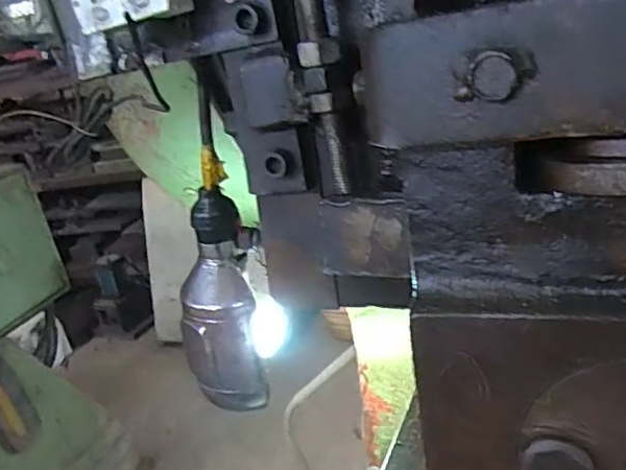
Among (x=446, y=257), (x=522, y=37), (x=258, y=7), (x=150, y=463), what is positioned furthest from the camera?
(x=150, y=463)

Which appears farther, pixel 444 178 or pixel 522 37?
pixel 444 178

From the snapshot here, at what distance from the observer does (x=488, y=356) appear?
27.5 cm

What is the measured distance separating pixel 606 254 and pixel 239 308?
1.000ft

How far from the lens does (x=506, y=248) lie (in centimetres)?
27.5

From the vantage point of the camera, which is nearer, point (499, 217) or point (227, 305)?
point (499, 217)

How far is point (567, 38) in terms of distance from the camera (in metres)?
0.225

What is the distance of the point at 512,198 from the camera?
26.6 cm

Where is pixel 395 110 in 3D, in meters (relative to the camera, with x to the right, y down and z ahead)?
(0.036, -0.054, 0.264)

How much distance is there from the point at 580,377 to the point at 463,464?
7.1 centimetres

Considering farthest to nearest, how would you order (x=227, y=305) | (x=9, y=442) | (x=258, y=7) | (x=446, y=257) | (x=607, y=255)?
(x=9, y=442)
(x=227, y=305)
(x=258, y=7)
(x=446, y=257)
(x=607, y=255)

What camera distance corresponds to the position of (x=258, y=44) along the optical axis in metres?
0.378

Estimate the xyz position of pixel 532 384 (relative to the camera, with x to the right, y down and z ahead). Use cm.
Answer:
(9.9, 6.7, 27.3)

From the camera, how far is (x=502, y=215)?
270 mm

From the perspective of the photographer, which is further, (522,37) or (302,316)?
(302,316)

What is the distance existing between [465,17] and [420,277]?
12.1 centimetres

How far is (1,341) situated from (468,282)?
1.701 metres

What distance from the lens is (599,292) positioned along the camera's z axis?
265 mm

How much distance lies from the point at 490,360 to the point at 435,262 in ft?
0.169

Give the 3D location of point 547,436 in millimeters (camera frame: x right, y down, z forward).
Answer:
(108, 92, 279)

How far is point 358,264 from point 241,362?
0.181m

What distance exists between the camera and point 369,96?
27.6 cm

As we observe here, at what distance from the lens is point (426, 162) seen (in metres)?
0.275
